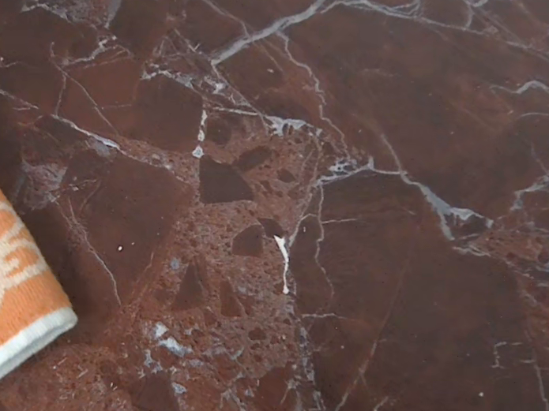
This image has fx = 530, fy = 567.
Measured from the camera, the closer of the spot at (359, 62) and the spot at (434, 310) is the spot at (434, 310).
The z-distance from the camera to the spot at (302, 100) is 0.294 meters.
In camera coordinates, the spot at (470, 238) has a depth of 0.266 meters.
